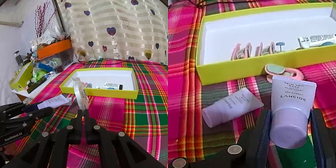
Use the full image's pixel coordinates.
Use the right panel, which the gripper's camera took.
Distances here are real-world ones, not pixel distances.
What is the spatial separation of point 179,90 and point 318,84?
195mm

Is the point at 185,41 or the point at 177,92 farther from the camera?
the point at 185,41

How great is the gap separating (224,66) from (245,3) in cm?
28.8

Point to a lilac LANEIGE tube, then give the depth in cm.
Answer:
(291, 109), 11.4 cm

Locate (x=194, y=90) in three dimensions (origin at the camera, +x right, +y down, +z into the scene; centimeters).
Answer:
(-8.1, 1.0, 25.5)

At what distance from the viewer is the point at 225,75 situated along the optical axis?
0.25 metres

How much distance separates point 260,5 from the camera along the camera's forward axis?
440mm

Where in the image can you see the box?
(277, 60)

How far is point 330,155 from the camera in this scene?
0.07 meters

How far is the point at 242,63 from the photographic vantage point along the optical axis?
0.24 meters

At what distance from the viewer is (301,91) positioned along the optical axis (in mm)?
127

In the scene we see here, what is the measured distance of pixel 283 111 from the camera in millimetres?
113

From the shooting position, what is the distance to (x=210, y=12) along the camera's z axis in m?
0.44

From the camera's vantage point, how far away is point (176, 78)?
0.906ft

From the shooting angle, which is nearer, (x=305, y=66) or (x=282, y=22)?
(x=305, y=66)

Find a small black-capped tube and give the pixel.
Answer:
(320,40)

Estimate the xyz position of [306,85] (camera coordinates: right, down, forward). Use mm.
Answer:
(38, 1, 128)

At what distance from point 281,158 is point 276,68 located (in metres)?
0.11

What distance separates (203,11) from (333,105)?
0.39 metres

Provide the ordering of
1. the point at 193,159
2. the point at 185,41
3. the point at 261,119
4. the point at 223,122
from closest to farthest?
the point at 261,119 < the point at 193,159 < the point at 223,122 < the point at 185,41
